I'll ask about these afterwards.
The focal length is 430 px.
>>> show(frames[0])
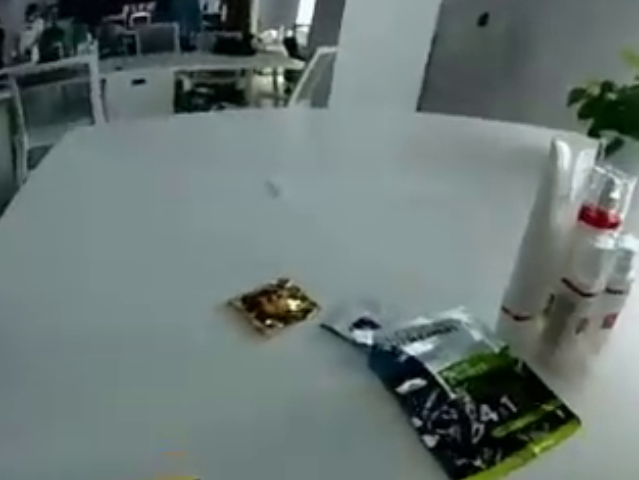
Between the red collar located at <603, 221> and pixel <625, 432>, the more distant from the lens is the red collar located at <603, 221>.
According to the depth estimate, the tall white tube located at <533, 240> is two hundred ninety-six millimetres from the camera.
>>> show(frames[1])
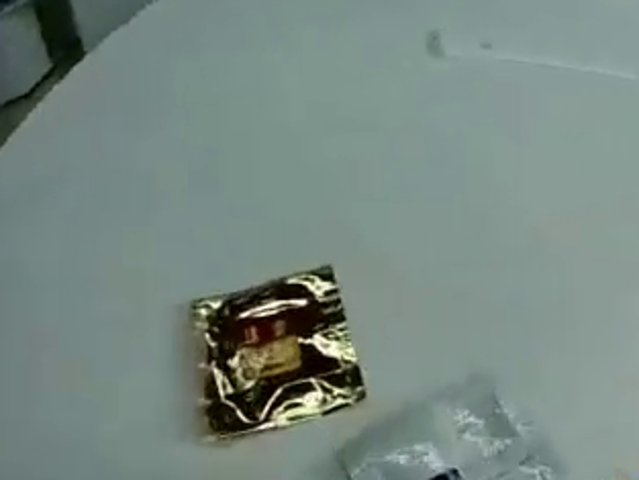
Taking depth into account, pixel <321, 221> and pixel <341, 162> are forty-five millimetres apart.
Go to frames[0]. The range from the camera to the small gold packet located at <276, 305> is three hundred eighty-three millimetres.
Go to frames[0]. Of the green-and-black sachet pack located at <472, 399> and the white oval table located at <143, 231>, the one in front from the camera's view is the green-and-black sachet pack.
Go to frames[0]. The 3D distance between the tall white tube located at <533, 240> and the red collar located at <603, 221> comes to sixty-eight millimetres.
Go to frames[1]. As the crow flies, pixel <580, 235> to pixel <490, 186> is fifty-two millimetres.
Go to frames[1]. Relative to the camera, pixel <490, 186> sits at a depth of two hundred four millimetres.
